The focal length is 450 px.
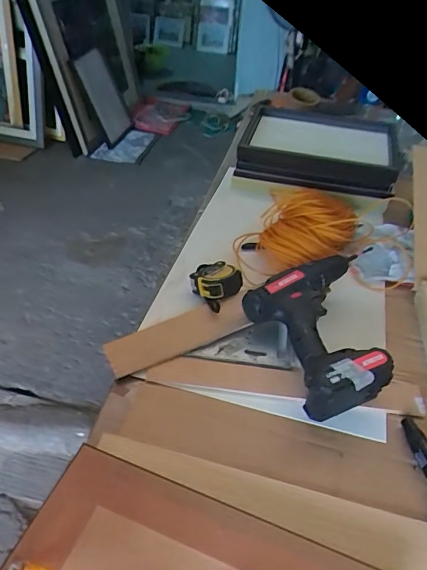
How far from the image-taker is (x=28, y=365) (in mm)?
1532

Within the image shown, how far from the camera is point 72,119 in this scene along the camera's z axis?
2.648m

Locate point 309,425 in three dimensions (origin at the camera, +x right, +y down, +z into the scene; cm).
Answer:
(11.8, 17.3, 55.4)

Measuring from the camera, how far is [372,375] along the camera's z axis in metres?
0.521

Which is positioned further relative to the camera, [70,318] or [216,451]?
[70,318]

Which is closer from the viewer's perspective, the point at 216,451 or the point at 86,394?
the point at 216,451

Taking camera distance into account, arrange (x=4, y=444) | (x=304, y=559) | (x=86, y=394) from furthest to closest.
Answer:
(x=86, y=394) > (x=4, y=444) > (x=304, y=559)

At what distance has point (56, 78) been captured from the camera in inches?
100.22

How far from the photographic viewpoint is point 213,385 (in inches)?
23.11

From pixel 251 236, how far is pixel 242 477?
1.455 ft

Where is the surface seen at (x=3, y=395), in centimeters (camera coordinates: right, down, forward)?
(-66.9, 35.1, 143.0)

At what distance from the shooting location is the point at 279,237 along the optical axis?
0.776 meters

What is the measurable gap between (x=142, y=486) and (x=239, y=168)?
68.7 cm

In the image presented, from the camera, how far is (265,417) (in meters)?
0.563

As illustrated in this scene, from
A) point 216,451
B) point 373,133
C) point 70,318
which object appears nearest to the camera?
point 216,451

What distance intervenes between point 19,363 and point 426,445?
137.1 centimetres

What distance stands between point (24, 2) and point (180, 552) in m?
2.804

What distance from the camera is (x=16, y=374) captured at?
1506 millimetres

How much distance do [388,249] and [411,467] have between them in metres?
0.390

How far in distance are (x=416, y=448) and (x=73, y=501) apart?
0.383m

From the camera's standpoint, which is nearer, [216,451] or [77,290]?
[216,451]

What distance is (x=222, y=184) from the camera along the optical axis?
3.290ft

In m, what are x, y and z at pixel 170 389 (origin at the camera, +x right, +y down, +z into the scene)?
(-0.056, 0.135, 0.583)
